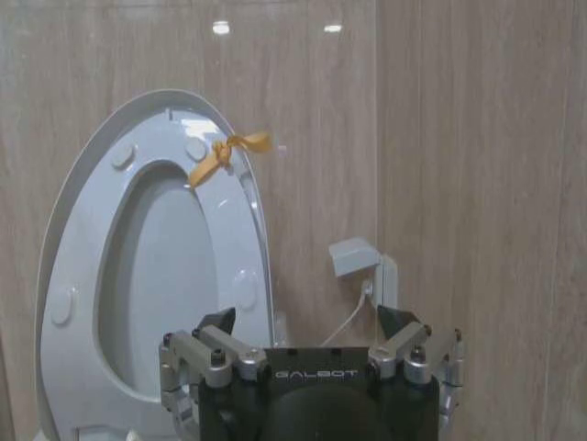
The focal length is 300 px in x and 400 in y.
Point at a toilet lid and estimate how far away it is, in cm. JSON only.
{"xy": [145, 254], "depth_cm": 53.8}
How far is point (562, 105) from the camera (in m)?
0.274
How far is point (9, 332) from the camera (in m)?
0.764
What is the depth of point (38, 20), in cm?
73.5
